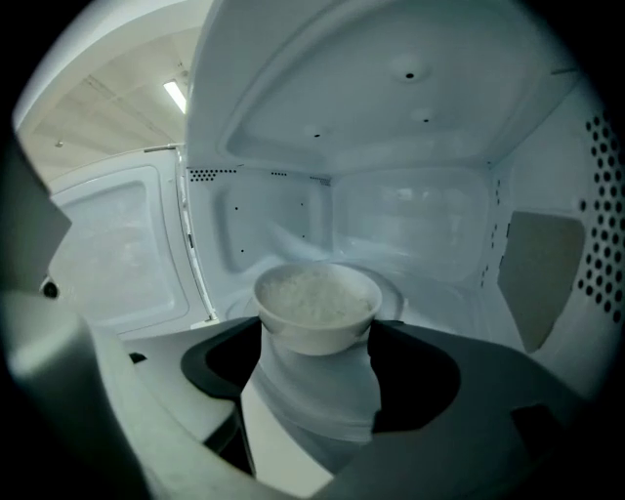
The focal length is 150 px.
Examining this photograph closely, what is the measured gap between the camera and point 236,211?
0.635 ft

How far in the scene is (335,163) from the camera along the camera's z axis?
22.7cm

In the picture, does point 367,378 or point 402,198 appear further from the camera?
point 402,198

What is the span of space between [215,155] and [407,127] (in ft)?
0.645

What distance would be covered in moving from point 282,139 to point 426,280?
0.871ft

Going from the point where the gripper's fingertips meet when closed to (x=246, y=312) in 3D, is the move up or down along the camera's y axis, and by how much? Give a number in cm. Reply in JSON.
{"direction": "down", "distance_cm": 2.2}

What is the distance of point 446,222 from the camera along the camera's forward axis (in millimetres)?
169

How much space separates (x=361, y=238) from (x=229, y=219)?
0.803 ft

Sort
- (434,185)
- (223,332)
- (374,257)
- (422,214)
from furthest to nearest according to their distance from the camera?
(374,257), (422,214), (434,185), (223,332)

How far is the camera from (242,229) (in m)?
0.207

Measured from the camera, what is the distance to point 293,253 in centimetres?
27.6

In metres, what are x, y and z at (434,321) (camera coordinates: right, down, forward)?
(0.128, 0.079, 0.120)

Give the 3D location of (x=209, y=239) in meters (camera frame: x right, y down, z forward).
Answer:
(-0.131, -0.009, 0.164)

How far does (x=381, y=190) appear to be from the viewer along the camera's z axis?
0.239 meters

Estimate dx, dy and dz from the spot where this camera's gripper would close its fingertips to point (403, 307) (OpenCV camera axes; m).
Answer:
(0.113, 0.018, 0.043)

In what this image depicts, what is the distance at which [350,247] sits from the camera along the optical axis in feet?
1.036

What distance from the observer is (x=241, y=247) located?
21.0 cm

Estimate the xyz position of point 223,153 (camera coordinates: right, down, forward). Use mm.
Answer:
(-90, -94, 120)

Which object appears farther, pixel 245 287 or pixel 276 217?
pixel 276 217

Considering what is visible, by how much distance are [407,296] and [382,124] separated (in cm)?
20.0

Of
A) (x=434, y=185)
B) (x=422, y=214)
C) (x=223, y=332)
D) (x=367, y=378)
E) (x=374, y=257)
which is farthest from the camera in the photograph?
(x=374, y=257)

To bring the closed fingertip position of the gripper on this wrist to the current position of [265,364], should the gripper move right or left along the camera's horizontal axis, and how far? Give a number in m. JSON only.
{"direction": "left", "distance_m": 0.029}

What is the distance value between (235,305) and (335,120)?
8.91 inches

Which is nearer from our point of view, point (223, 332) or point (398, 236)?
point (223, 332)

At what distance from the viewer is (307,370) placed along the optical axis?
0.296 ft

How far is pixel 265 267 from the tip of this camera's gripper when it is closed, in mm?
148

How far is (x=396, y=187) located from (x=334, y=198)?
0.128 m
